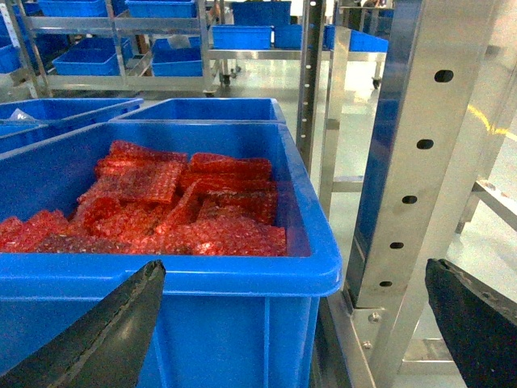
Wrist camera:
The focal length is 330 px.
Question: from the fingertips, is the perforated metal shelf post seen at (420, 153) under 110 mm away
Answer: No

